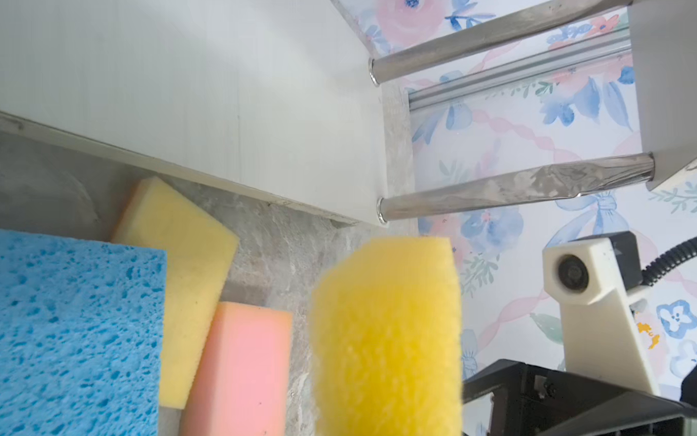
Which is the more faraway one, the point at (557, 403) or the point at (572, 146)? The point at (572, 146) is further.
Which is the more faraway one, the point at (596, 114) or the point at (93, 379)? The point at (596, 114) is further.
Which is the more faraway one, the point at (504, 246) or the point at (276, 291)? The point at (504, 246) is further.
